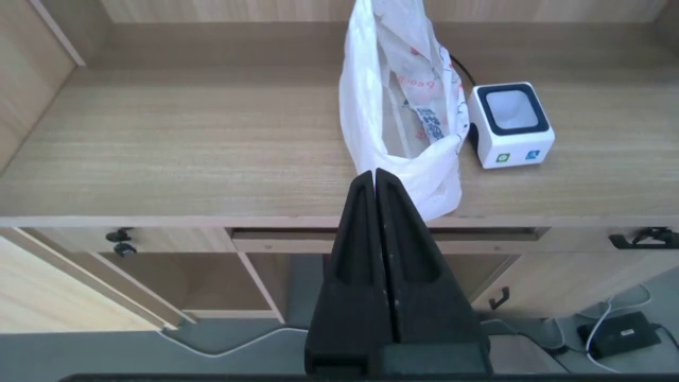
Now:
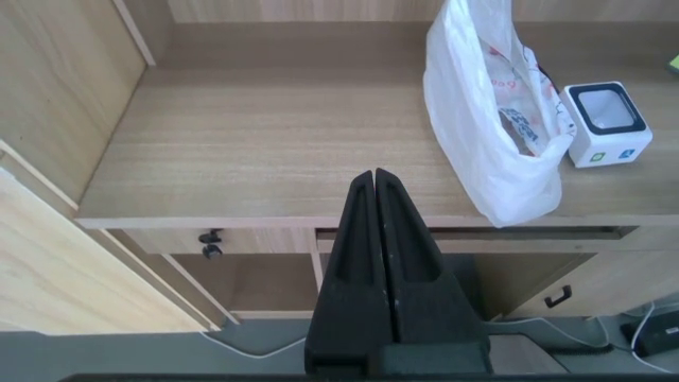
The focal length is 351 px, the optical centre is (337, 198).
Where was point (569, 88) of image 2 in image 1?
[477, 88]
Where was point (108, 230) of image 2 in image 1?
[22, 229]
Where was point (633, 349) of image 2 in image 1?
[588, 351]
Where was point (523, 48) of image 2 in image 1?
[440, 47]
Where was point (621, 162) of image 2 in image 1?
[529, 163]
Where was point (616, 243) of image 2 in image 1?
[534, 244]
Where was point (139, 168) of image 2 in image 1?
[50, 167]
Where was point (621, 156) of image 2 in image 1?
[527, 157]
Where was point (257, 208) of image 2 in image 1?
[157, 207]
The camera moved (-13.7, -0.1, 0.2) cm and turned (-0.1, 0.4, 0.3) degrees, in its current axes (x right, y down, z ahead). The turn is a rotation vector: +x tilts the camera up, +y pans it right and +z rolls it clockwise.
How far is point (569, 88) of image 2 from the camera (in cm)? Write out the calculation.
In image 1: (477, 88)
Lens distortion: small
With the camera's turn undone = (477, 88) rotated by (0.1, -0.4, -0.3) degrees = (474, 87)
Parallax in x = 474 − 569 = -95 px
Pixels from centre = 474 − 337 = 137 px
Depth = (focal length × move right − pixels from centre × move ahead) ÷ parallax = (351 × (-13.7) − 137 × 0.2) ÷ (-95) = (-4808.7 − 27.4) ÷ (-95) = -4836.1 ÷ (-95) = 50.9 cm
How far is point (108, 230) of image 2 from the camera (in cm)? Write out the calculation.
In image 1: (22, 229)
Lens distortion: small
With the camera's turn undone = (22, 229) rotated by (0.1, -0.4, -0.3) degrees = (18, 230)
Parallax in x = 18 − 108 = -90 px
Pixels from centre = 18 − 337 = -319 px
Depth = (focal length × move right − pixels from centre × move ahead) ÷ parallax = (351 × (-13.7) − (-319) × 0.2) ÷ (-90) = (-4808.7 − (-63.8)) ÷ (-90) = -4744.9 ÷ (-90) = 52.7 cm
